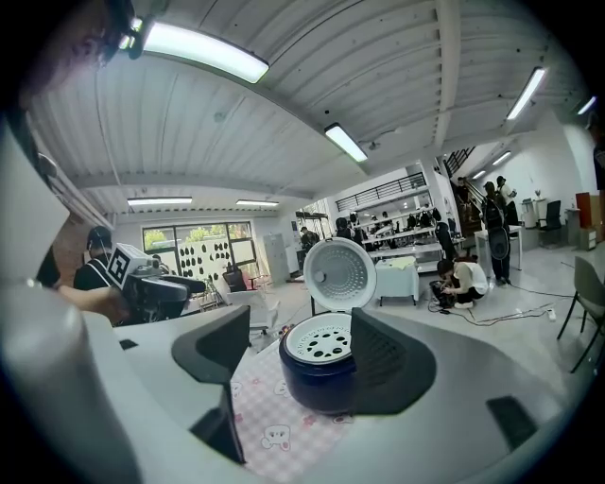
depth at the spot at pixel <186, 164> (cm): 180
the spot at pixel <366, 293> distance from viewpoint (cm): 43
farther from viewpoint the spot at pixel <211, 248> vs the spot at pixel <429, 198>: spot at pixel <211, 248>
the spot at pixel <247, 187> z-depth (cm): 302
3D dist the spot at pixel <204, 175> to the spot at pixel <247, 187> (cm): 96
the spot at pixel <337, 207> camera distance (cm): 512
